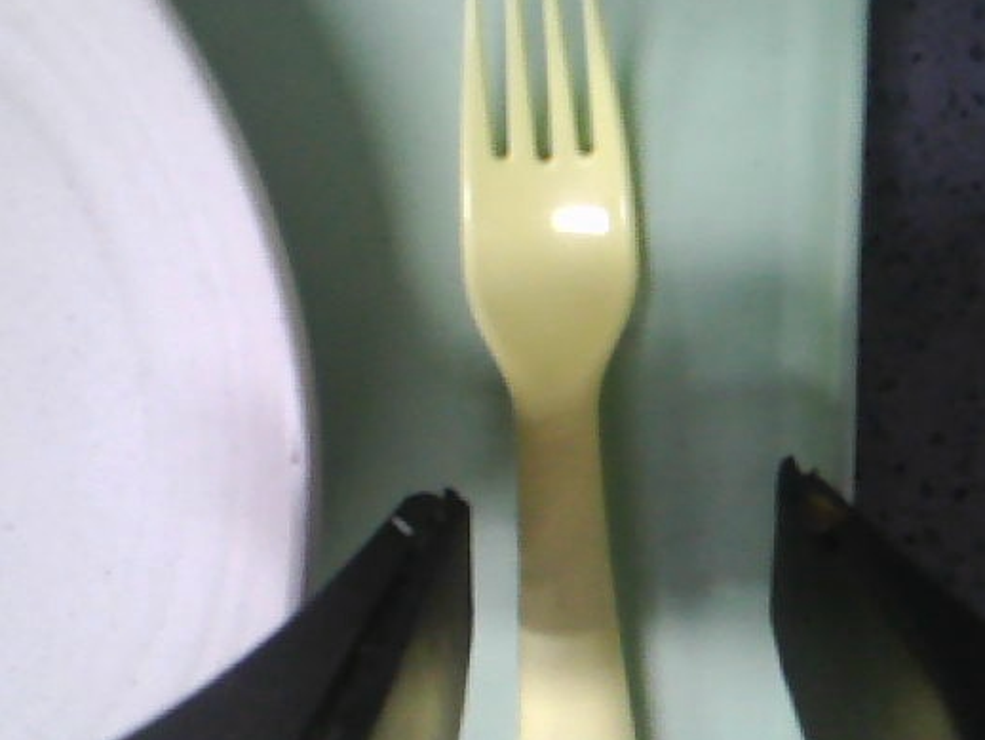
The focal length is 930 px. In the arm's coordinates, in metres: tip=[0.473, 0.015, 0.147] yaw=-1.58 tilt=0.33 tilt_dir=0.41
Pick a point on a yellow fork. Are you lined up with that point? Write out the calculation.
Yellow fork: pixel (548, 219)
Going straight down, the gripper lands at: (645, 498)
Offset right in the image ≈ -0.012 m
Offset up in the image ≈ 0.042 m
Image right, in the arm's axes = (cos(yaw), sin(yaw)) = (cos(-1.58), sin(-1.58)) = (-0.009, -1.000)
Image up, in the arm's axes = (-sin(yaw), cos(yaw)) = (1.000, -0.009)
Move = offset right * image right + offset up * image up = -0.012 * (-0.009, -1.000) + 0.042 * (1.000, -0.009) = (0.042, 0.012) m
Goal = tip + move = (0.473, 0.015) + (0.042, 0.012) = (0.515, 0.027) m
Length of the move = sqrt(0.042^2 + 0.012^2) = 0.044 m
Lined up (within 0.02 m)? 0.044 >= 0.02, so no
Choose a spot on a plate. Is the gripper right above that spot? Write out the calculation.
Plate: pixel (154, 423)
Going straight down, the gripper lands at: (645, 498)
Offset right in the image ≈ -0.076 m
Offset up in the image ≈ 0.012 m
Image right, in the arm's axes = (cos(yaw), sin(yaw)) = (cos(-1.58), sin(-1.58)) = (-0.009, -1.000)
Image up, in the arm's axes = (-sin(yaw), cos(yaw)) = (1.000, -0.009)
Move = offset right * image right + offset up * image up = -0.076 * (-0.009, -1.000) + 0.012 * (1.000, -0.009) = (0.013, 0.076) m
Goal = tip + move = (0.473, 0.015) + (0.013, 0.076) = (0.486, 0.091) m
Length of the move = sqrt(0.013^2 + 0.076^2) = 0.077 m
Lined up (within 0.02 m)? 0.077 >= 0.02, so no
